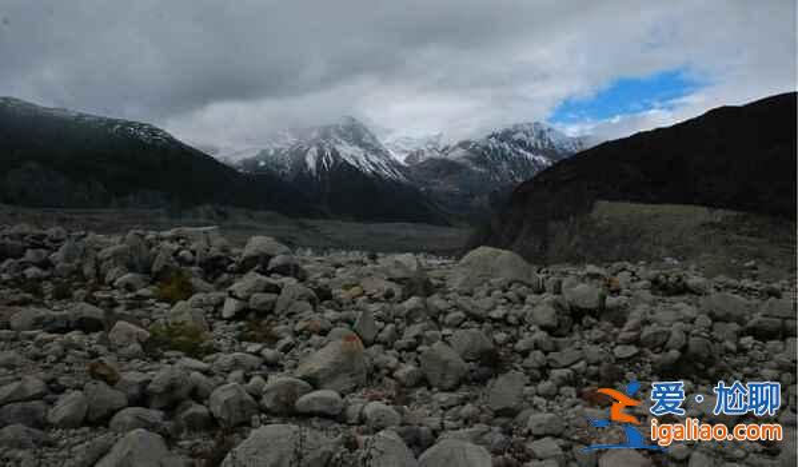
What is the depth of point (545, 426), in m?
5.34
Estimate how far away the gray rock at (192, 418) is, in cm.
478.9
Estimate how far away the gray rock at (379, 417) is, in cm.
518.9
